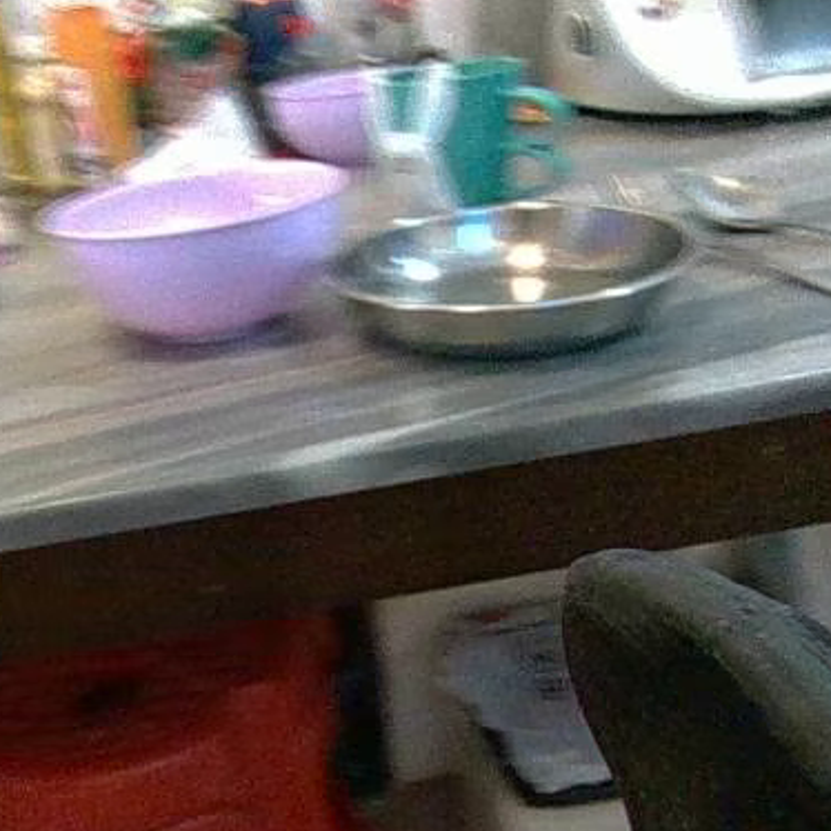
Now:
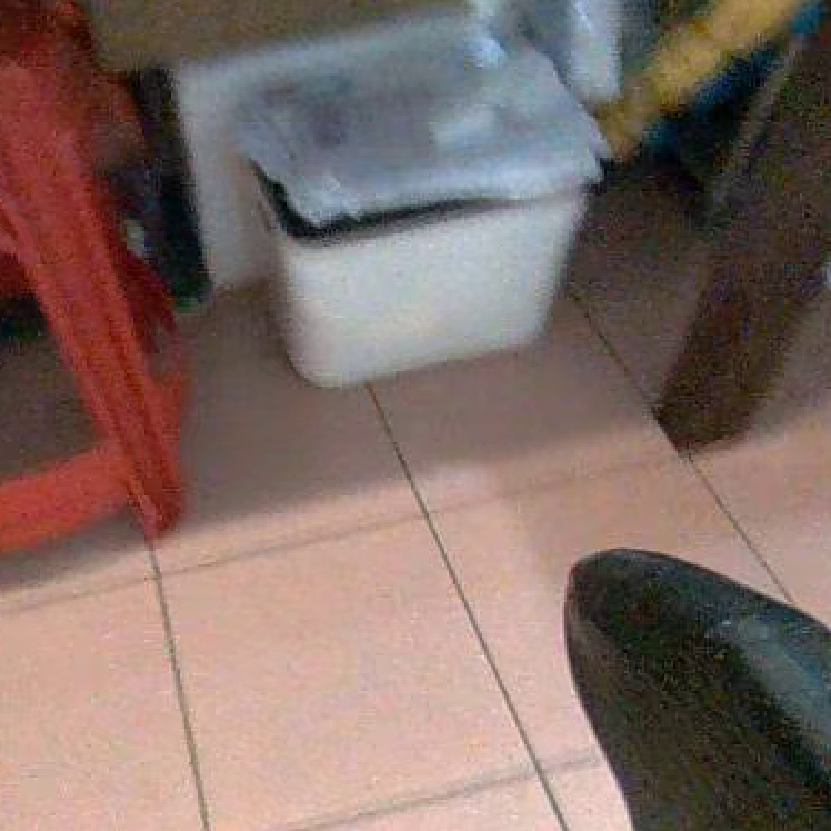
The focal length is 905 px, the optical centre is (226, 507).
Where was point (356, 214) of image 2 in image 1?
[593, 783]
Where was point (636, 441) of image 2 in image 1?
out of view
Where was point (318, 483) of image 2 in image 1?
out of view
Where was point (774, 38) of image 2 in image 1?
out of view
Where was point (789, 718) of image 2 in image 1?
on the gripper
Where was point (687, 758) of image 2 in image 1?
on the gripper
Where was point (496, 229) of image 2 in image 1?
hidden
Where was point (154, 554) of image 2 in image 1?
out of view
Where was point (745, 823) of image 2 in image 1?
on the gripper
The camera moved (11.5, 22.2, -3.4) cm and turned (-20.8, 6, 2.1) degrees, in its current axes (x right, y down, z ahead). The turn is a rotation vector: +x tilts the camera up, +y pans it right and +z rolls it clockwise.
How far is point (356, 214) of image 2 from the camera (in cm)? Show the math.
Same point in image 1: (593, 783)
Lens distortion: small
Corrected for the turn = (593, 783) rotated by (20.8, -6, -2.1) degrees = (478, 432)
Shift in y = 432 - 214 = 218 px
Pixels from centre = 432 - 507 = -75 px
Depth = (focal length * move down - pixels from centre * move ahead) / shift = (905 * 22.2 - (-75) * (-3.4)) / 218 = (20091 - 255) / 218 = 19836 / 218 = 91.0 cm
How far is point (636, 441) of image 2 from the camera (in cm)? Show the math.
Same point in image 1: out of view, so can't triangulate
Depth by eye ~ 99.3 cm
